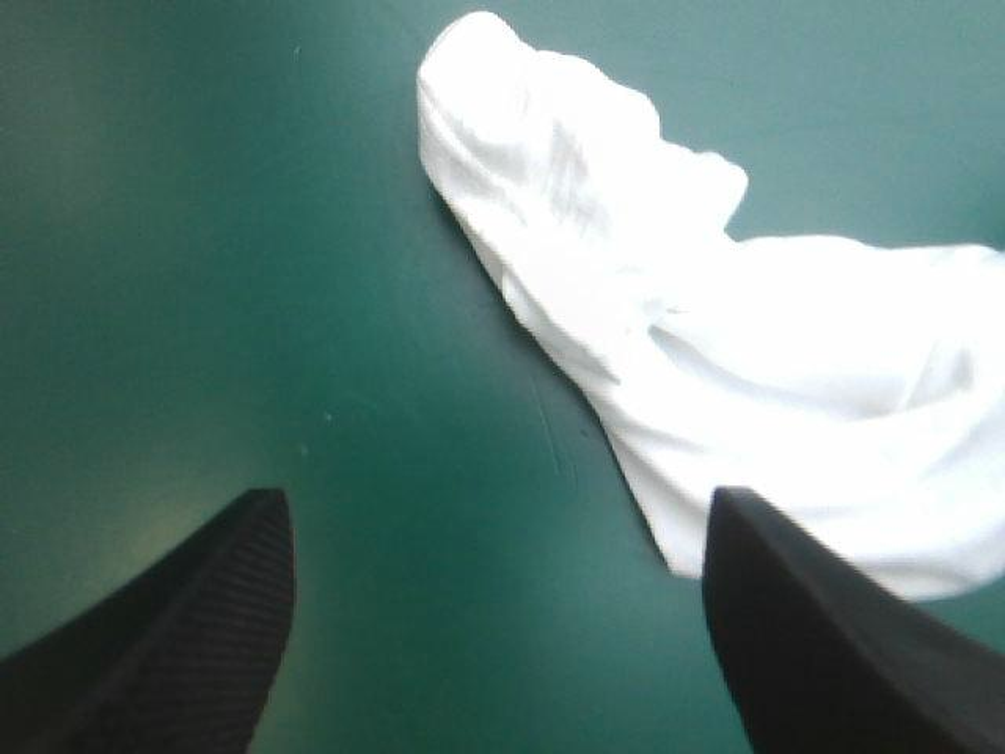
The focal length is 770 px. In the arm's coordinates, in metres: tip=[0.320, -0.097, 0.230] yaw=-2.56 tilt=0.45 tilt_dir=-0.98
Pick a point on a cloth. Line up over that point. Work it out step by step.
Cloth: pixel (822, 373)
Going straight down, the gripper lands at: (503, 466)
Error right in the image: about 0.109 m
Error up in the image: about 0.030 m
Image right, in the arm's axes = (cos(yaw), sin(yaw)) = (cos(-2.56), sin(-2.56)) = (-0.836, -0.549)
Image up, in the arm's axes = (-sin(yaw), cos(yaw)) = (0.549, -0.836)
Move = error right * image right + error up * image up = 0.109 * (-0.836, -0.549) + 0.030 * (0.549, -0.836) = (-0.075, -0.085) m
Target = tip + move = (0.320, -0.097) + (-0.075, -0.085) = (0.245, -0.182) m
Length of the move = sqrt((-0.075)^2 + (-0.085)^2) = 0.113 m
Lined up before the move (within 0.02 m)? 0.113 >= 0.02, so no
